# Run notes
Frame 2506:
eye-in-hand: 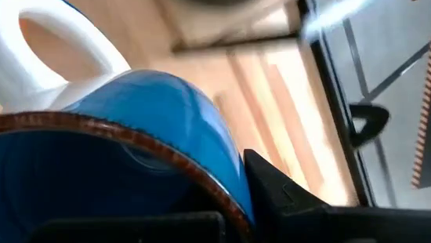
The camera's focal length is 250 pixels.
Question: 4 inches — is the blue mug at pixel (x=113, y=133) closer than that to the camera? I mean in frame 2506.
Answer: Yes.

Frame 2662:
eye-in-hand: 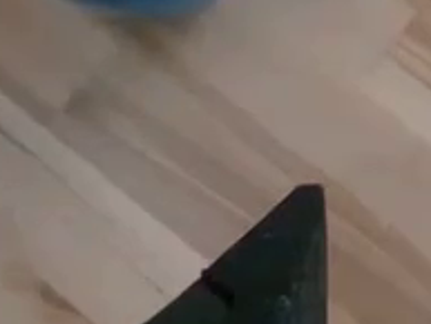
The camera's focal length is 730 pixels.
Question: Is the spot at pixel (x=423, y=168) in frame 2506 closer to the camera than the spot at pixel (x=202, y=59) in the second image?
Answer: No.

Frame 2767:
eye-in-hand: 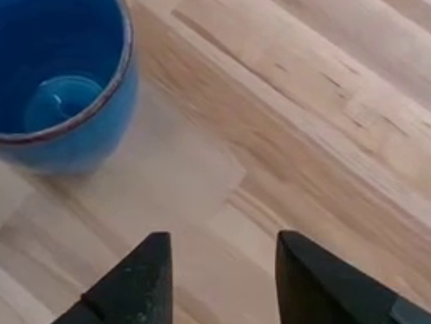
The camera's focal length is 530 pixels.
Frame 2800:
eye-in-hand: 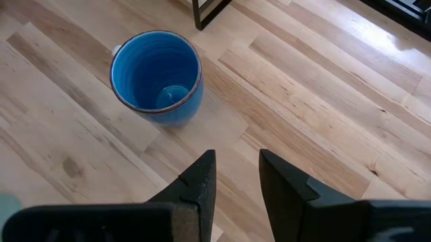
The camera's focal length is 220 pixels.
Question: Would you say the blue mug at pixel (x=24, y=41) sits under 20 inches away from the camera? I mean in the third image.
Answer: Yes.

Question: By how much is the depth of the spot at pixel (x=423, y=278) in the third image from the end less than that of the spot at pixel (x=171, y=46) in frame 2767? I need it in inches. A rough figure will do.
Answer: 2 inches.

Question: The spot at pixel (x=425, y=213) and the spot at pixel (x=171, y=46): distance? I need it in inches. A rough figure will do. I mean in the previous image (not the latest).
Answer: 7 inches.

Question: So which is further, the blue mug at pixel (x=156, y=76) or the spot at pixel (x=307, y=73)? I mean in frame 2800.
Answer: The spot at pixel (x=307, y=73).

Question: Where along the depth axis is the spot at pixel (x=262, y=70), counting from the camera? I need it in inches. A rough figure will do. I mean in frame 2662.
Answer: 11 inches.

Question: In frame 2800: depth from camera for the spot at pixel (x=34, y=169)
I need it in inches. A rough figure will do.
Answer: 11 inches.

